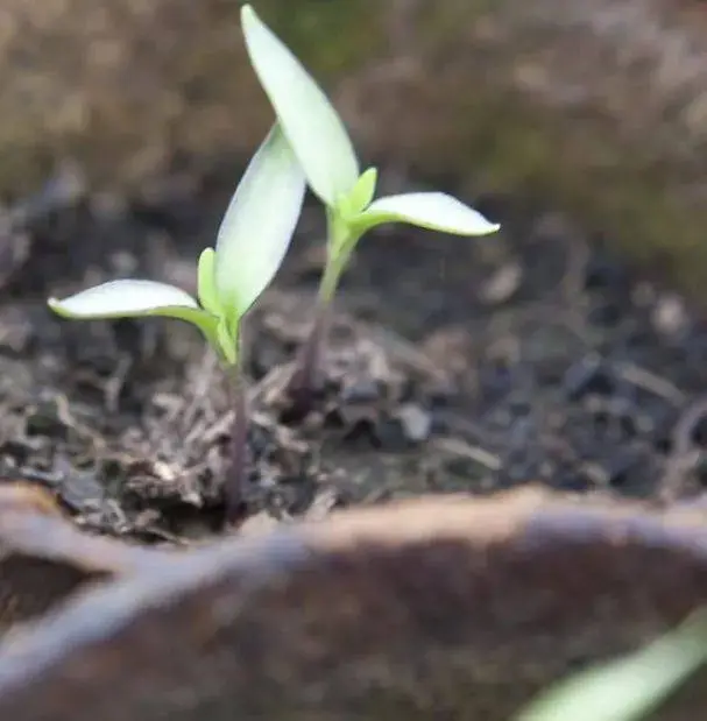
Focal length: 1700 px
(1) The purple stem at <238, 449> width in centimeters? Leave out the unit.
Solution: 0.2
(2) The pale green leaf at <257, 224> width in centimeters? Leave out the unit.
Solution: 0.7
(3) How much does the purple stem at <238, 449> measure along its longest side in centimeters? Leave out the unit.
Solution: 1.7
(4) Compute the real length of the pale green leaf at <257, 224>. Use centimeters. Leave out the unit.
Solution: 2.1
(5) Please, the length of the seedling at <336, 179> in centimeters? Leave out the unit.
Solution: 4.2
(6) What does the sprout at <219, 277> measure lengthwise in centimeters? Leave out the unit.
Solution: 3.9
